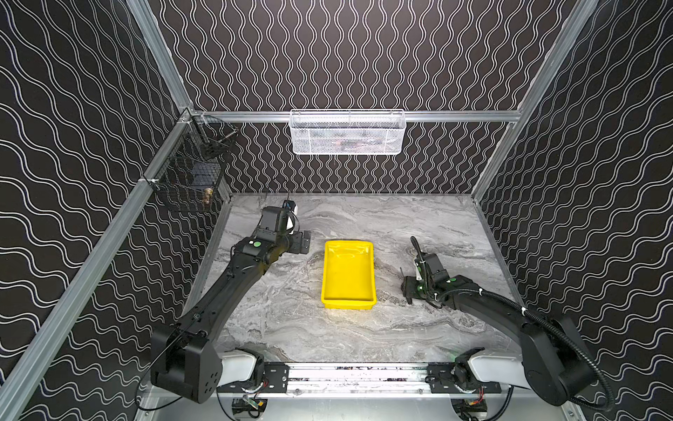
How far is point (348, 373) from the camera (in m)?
0.772
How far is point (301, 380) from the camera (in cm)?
76.8
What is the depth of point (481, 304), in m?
0.557
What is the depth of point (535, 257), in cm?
88.4
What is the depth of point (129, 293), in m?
0.688
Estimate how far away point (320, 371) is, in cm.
78.2
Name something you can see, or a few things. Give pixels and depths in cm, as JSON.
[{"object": "aluminium base rail", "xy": [395, 378], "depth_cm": 77.3}, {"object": "yellow plastic bin", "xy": [348, 281], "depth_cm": 95.7}]
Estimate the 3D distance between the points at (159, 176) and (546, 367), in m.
0.972
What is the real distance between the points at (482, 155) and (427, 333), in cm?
76.1
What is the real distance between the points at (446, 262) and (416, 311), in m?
0.240
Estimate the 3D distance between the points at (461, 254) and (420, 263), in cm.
40.2
